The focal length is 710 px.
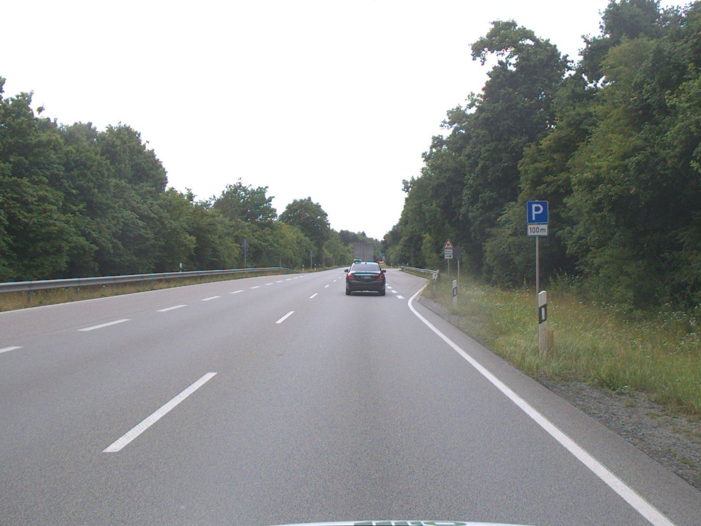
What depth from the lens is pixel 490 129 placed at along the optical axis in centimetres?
4559

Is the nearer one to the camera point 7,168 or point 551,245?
point 7,168

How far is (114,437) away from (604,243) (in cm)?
2242

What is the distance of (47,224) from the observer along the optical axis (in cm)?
3129

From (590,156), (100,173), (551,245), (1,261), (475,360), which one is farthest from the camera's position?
(100,173)

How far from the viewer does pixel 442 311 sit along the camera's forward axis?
22.6m

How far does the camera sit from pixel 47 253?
32068 millimetres

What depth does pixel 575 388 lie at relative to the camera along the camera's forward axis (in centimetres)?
875

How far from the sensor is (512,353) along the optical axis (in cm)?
1142

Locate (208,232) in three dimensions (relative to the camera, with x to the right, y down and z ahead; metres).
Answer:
(-12.19, -2.52, 61.31)

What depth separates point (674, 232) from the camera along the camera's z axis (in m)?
18.9

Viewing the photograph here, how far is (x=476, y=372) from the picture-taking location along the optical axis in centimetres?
984

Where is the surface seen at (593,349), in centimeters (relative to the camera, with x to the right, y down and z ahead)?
(365, 123, 1051)

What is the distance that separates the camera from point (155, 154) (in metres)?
50.5

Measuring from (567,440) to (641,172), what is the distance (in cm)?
1529

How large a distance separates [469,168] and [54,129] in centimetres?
2628

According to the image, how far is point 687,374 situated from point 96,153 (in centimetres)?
3558

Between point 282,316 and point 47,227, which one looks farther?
point 47,227

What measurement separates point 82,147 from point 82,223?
4864 mm

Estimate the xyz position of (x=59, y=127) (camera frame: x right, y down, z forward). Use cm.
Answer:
(-1554, -690, 3826)

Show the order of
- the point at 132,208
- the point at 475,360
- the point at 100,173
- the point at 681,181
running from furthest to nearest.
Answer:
the point at 132,208, the point at 100,173, the point at 681,181, the point at 475,360

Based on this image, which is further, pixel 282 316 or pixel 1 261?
pixel 1 261

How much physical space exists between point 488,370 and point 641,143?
1247 centimetres
